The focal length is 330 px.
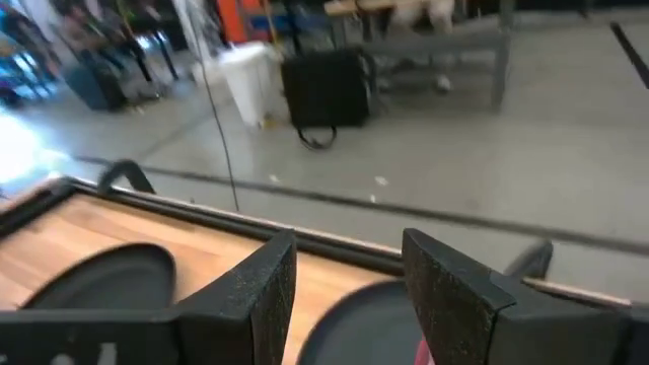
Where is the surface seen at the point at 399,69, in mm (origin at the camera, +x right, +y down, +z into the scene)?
(660, -990, 2818)

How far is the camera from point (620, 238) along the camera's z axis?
1.37m

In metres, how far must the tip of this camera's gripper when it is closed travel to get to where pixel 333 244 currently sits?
0.30

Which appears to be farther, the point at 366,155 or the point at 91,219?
the point at 366,155

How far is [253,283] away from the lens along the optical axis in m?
0.07

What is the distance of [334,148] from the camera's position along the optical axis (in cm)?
241.0

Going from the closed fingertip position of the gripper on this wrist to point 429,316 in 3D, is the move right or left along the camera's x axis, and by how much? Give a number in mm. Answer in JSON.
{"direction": "right", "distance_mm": 18}

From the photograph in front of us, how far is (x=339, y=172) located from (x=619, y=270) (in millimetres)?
1418

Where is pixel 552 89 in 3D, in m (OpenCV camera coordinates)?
(1.829, -0.755, 2.589)

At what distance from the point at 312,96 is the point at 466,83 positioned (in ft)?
4.78

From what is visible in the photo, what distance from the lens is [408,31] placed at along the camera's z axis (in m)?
2.78

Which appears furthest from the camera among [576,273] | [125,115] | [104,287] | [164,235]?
[125,115]

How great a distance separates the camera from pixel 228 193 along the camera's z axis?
218.3 cm

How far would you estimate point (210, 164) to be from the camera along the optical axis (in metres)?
2.57

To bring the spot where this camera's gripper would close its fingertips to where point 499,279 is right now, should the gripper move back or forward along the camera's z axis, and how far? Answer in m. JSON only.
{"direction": "back", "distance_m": 0.039}

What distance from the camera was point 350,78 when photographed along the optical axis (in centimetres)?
237.9

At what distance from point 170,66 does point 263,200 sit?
3.67 metres

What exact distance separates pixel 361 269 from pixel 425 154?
189.1 cm

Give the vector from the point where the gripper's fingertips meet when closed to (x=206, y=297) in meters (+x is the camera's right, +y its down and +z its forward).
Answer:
(-0.032, 0.003, -0.047)

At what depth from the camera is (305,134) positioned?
104.68 inches

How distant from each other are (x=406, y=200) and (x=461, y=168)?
17.39 inches

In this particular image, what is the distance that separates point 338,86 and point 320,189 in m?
0.85

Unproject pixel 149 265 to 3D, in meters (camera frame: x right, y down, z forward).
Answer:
(-0.229, 0.107, 0.434)

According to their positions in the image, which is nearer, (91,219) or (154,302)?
(154,302)

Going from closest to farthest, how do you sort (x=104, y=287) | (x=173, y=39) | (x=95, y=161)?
(x=104, y=287), (x=95, y=161), (x=173, y=39)

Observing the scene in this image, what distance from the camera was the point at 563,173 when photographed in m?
1.77

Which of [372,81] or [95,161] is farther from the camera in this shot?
[95,161]
